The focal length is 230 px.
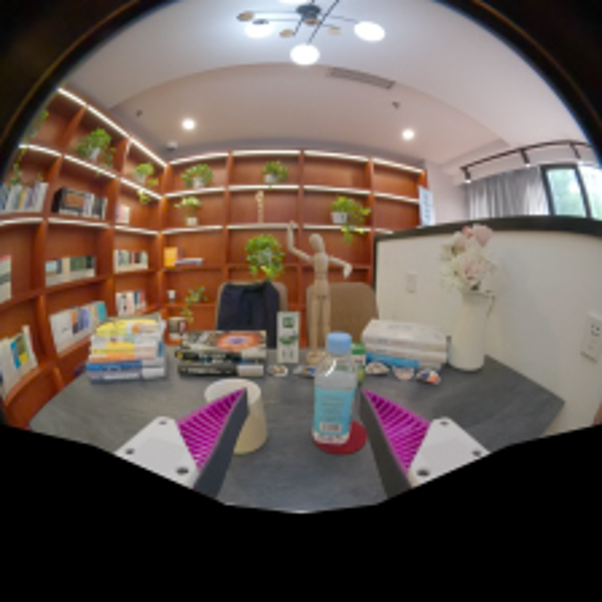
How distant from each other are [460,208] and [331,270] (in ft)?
6.77

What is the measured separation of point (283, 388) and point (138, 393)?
1.067 feet

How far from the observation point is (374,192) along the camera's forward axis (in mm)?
2458

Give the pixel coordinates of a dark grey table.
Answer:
[498, 404]

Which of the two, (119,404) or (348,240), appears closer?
(119,404)

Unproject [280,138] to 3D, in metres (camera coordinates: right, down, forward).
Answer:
(-0.246, -1.829, 2.196)

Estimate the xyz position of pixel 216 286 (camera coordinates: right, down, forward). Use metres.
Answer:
(-1.010, -0.158, 2.627)

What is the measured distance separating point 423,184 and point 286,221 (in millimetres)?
1868

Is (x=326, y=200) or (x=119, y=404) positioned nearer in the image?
(x=119, y=404)

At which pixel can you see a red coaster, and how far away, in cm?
(353, 439), 30.7 cm

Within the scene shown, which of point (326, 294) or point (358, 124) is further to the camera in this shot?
point (358, 124)

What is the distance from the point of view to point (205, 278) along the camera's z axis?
259.8 centimetres

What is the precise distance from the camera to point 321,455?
0.28 m

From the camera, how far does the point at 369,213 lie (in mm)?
2509

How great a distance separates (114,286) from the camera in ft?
4.91

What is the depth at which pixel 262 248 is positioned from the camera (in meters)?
2.34

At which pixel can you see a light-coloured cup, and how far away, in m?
[253, 425], 0.283 m

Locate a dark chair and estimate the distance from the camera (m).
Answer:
[248, 307], 1.165 m

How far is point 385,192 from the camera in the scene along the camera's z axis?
8.532ft

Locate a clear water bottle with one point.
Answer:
(334, 399)

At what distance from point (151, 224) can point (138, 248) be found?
1.236 feet

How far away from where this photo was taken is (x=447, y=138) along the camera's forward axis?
1708 millimetres
